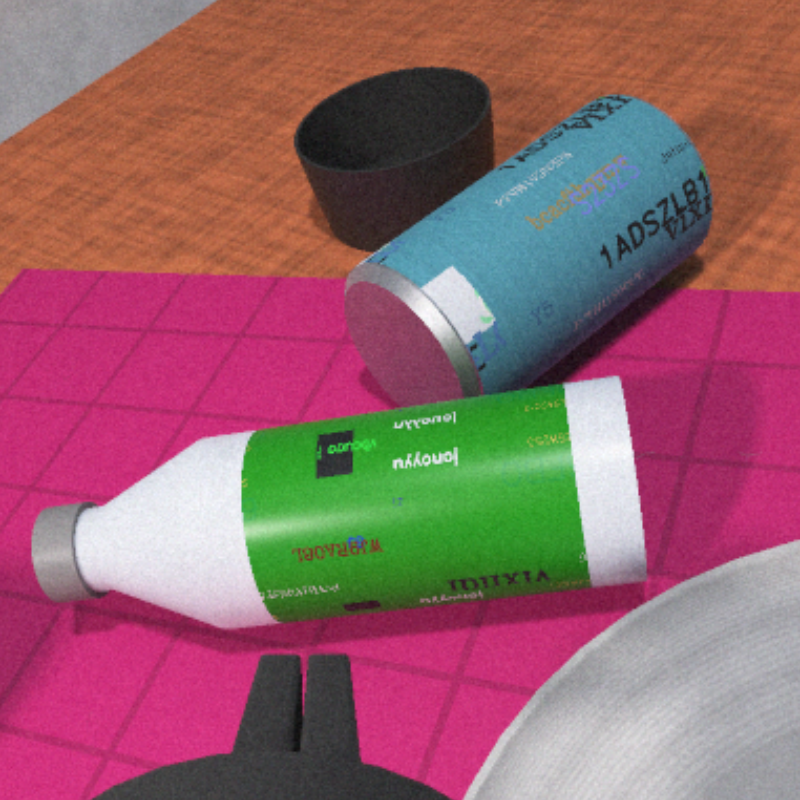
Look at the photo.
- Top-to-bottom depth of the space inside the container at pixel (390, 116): 3.7 centimeters
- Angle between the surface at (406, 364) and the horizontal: 90 deg
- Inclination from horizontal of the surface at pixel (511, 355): 85 deg
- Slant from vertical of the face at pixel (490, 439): 78 deg
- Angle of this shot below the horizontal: 40 deg
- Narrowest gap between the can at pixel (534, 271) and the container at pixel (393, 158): 3.9 centimeters
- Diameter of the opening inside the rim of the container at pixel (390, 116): 8.1 centimeters
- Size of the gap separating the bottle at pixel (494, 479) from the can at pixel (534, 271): 1.4 centimeters
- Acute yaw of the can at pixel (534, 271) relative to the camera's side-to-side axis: 42 deg
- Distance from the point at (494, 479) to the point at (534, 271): 8.9 centimeters
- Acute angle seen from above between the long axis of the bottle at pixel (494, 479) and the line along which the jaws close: 3 deg
